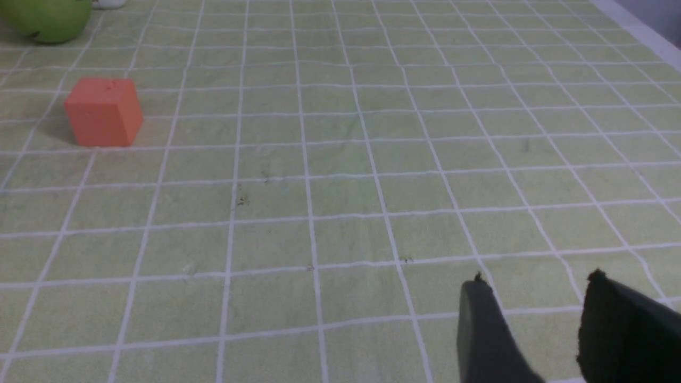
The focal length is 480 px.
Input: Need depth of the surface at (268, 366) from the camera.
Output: 24.0 cm or so.
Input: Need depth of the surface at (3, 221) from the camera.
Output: 30.9 cm or so.
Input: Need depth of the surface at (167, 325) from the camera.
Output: 25.5 cm or so.
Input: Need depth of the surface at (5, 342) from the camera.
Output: 24.5 cm or so.
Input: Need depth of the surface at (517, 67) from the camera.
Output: 48.0 cm or so.
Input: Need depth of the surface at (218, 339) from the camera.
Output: 25.0 cm or so.
